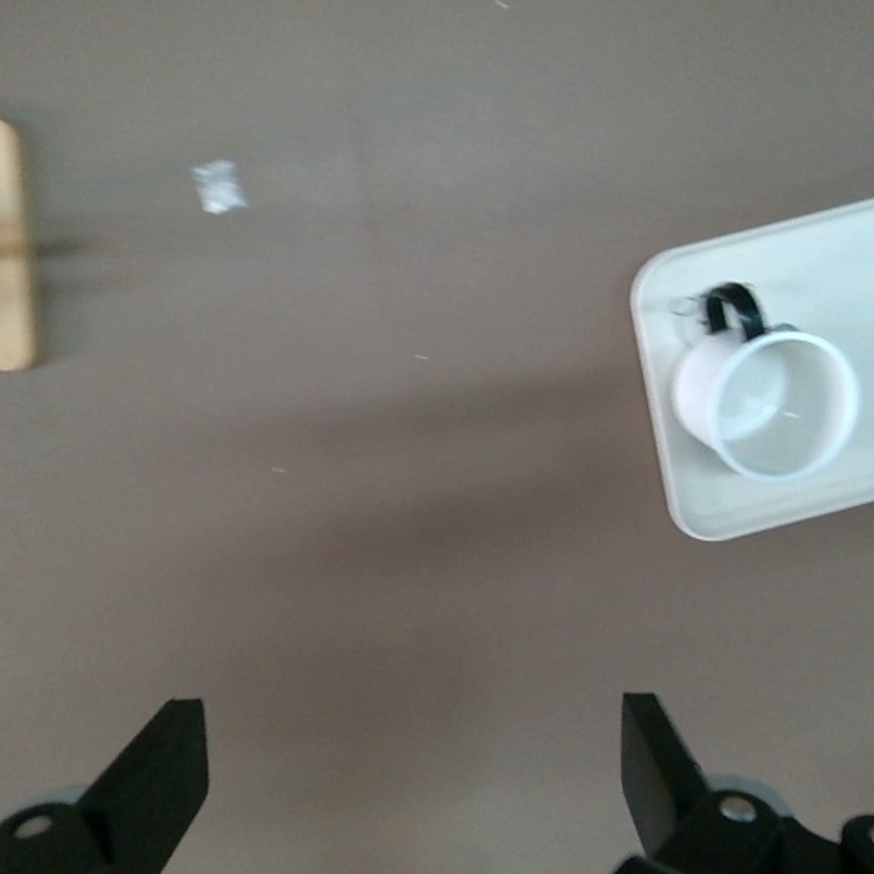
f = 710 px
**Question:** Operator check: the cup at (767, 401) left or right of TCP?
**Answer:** Right

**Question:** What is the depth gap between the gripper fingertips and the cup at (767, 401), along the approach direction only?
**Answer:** 0.364 meters

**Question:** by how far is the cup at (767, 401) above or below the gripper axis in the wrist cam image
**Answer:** Up 0.063 meters

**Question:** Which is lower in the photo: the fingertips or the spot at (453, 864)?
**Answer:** The spot at (453, 864)

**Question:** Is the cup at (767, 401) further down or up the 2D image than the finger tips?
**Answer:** Up

